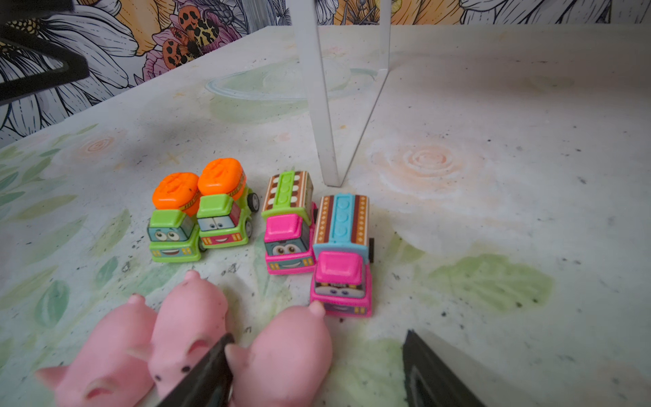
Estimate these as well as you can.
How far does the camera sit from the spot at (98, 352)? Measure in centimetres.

About 9.6 centimetres

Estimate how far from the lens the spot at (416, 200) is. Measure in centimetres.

About 15.0 centimetres

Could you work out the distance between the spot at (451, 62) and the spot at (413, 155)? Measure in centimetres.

About 18.0 centimetres

